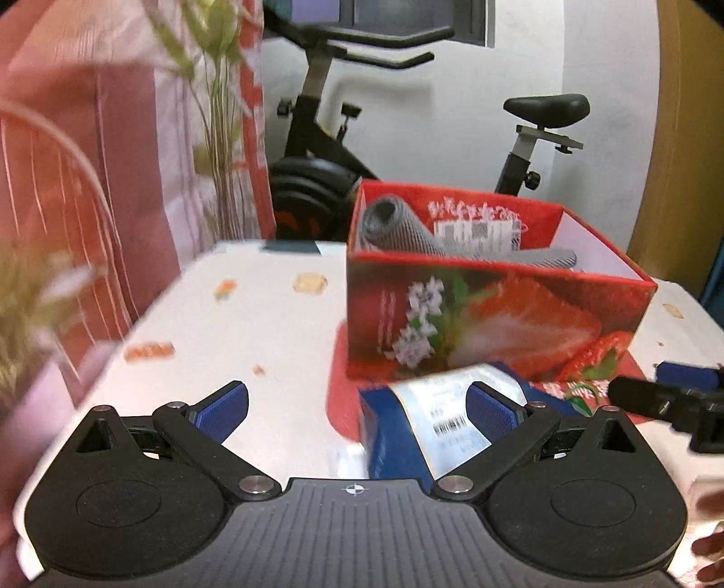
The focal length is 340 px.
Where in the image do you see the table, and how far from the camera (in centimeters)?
(254,326), 37.6 centimeters

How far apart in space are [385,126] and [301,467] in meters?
1.09

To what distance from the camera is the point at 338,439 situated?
25.9 centimetres

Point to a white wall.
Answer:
[610,91]

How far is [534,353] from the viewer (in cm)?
28.5

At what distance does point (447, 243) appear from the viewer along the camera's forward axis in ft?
1.52

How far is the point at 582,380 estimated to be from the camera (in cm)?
30.5

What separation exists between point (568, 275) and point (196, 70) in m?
0.56

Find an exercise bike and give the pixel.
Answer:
(326,149)

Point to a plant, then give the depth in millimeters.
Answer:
[217,113], 483 millimeters

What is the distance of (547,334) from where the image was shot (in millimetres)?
271

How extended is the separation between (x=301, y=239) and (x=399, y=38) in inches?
24.25

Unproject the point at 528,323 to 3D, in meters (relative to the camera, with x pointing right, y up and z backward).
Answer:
(0.149, -0.016, -0.266)

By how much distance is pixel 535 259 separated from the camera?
0.38 m

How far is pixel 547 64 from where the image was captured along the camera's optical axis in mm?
806

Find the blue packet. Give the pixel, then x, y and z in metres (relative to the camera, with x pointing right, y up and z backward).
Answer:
(407, 434), at (0.034, -0.086, -0.210)

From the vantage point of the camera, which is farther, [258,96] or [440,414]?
[258,96]

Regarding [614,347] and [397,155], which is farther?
[397,155]

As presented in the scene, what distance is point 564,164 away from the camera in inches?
36.63

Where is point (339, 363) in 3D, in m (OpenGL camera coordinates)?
(-0.017, -0.058, -0.333)

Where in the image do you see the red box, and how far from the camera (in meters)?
(492, 316), 0.265 meters

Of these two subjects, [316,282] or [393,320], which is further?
[316,282]

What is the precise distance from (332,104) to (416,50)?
0.35 m
